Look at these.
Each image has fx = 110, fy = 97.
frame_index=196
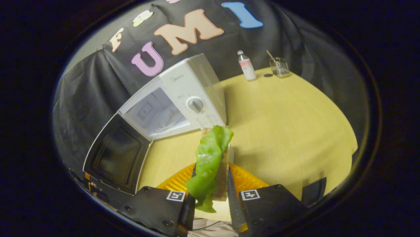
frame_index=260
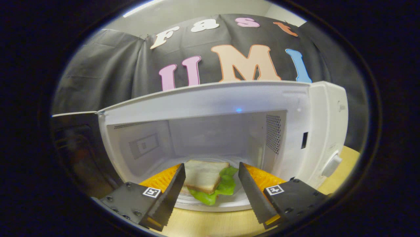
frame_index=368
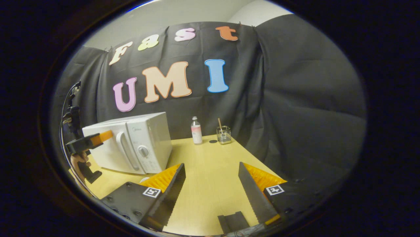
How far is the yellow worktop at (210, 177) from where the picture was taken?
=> 12.7 in.
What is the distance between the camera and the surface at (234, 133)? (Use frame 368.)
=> 32.9 in.
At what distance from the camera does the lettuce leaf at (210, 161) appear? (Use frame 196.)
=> 4.0 in.
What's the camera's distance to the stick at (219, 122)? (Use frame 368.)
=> 28.7 in.
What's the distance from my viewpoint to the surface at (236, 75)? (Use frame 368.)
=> 28.7 in.
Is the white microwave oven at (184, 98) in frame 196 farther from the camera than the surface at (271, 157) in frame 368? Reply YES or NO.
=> NO.
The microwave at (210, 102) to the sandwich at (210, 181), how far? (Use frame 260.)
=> 6.3 in.
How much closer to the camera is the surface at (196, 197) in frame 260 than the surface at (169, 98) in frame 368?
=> 22.1 in.
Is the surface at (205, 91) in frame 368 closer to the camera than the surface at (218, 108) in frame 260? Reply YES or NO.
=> NO.
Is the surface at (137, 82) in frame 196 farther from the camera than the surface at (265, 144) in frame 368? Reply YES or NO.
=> NO.
